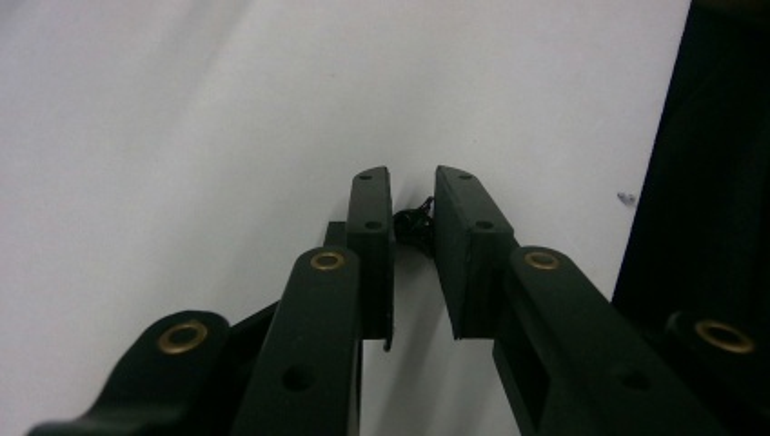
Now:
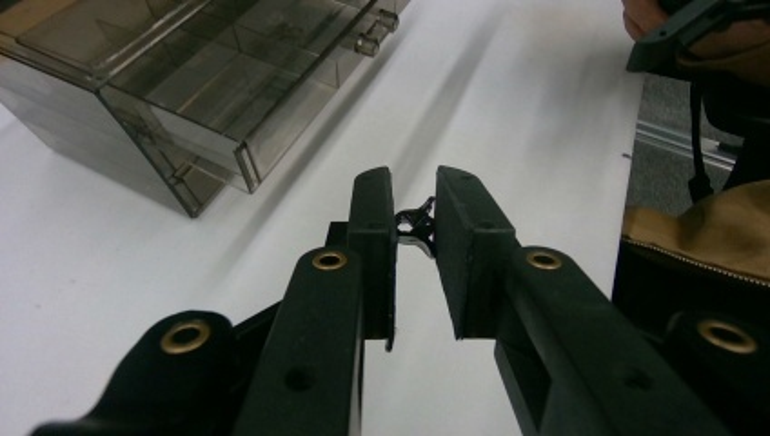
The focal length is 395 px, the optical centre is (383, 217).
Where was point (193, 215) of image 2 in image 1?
out of view
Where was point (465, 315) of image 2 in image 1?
on the gripper
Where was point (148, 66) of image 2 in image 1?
out of view
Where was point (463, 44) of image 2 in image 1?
out of view
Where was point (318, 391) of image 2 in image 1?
on the gripper
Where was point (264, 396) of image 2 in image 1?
on the gripper
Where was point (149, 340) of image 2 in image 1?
on the gripper
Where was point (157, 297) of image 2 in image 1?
out of view
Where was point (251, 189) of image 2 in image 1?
out of view
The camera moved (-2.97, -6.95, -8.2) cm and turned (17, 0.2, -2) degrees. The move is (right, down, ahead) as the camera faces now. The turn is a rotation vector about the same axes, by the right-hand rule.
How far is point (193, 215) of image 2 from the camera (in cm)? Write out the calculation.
Same point in image 1: out of view, so can't triangulate
Depth ≈ 24.9 cm
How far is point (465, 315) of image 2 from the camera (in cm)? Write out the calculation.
Same point in image 1: it moves with the camera, so can't triangulate
Depth ≈ 8.6 cm
